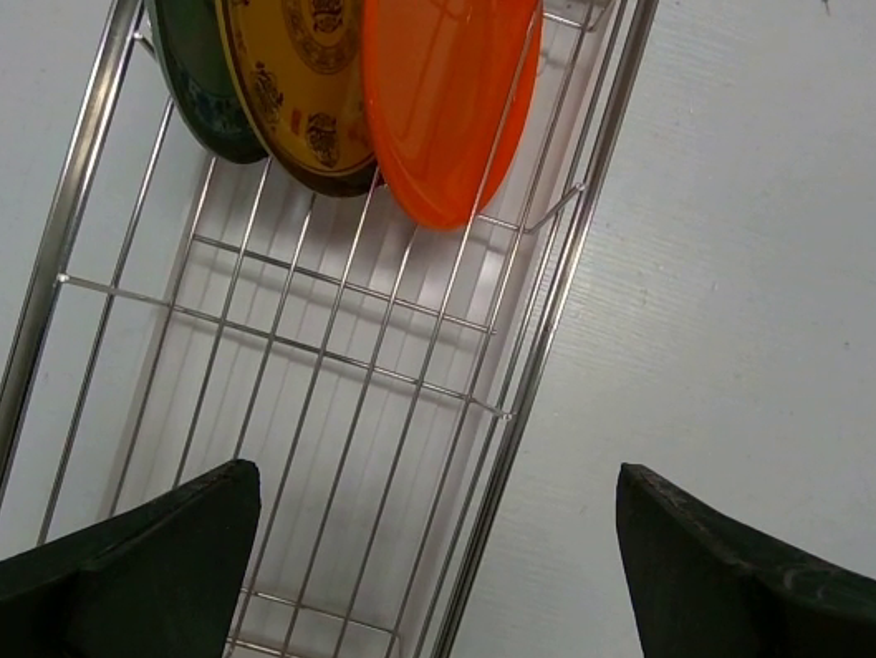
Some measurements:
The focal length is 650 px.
Would cropping away the left half of this picture keep the part of the teal plate at (189, 48) in view?
no
Of left or right, which half of the picture contains the part of the top plate at (292, 50)?
left
